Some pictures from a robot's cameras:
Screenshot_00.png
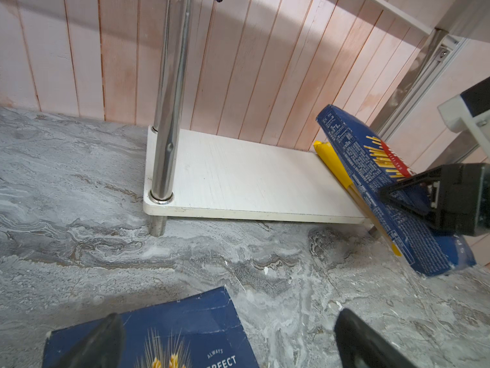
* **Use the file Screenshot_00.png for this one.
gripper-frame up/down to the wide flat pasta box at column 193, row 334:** 8 centimeters down
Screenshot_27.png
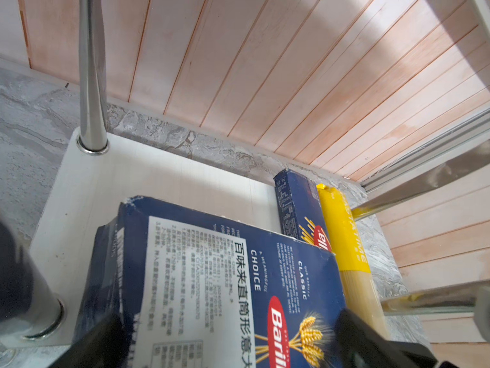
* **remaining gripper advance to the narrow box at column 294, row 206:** 22 centimeters
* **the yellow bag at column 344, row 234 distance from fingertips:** 34 centimeters
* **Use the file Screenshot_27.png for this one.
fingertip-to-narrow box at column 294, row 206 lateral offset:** 10 centimeters right
